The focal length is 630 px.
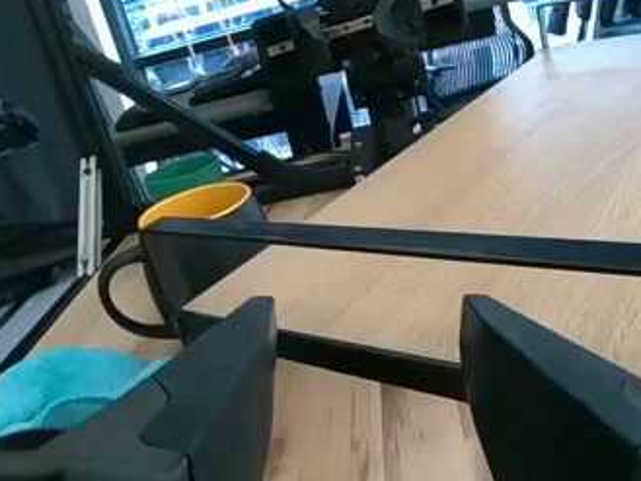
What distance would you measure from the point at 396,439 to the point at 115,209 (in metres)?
0.557

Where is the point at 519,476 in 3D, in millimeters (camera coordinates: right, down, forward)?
(26, 31, 84)

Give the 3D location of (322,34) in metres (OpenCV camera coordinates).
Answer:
(0.002, -0.185, 0.561)

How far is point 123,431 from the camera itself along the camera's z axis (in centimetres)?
6.2

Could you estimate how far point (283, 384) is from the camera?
426mm

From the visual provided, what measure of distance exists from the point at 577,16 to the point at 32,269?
10.973 feet

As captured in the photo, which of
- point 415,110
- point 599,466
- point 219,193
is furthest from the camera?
point 415,110

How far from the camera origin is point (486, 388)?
9.4cm

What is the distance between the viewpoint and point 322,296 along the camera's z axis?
216 millimetres

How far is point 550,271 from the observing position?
195 mm

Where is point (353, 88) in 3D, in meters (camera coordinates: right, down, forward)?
(0.038, -0.176, 0.725)

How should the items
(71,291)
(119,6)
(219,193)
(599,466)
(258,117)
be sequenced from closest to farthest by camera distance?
1. (599,466)
2. (219,193)
3. (71,291)
4. (258,117)
5. (119,6)

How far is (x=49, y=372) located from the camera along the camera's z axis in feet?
1.526

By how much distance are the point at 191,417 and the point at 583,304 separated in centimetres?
14.2

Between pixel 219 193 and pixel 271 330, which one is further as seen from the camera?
pixel 219 193

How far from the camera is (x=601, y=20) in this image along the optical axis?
3.314m

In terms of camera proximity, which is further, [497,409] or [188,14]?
[188,14]

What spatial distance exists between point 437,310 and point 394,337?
0.018 m

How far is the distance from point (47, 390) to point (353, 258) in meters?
0.319

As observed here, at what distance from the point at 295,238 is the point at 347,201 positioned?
4.2 centimetres

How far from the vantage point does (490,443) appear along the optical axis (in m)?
0.094

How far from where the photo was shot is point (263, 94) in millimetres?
1156

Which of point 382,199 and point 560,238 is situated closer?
point 560,238
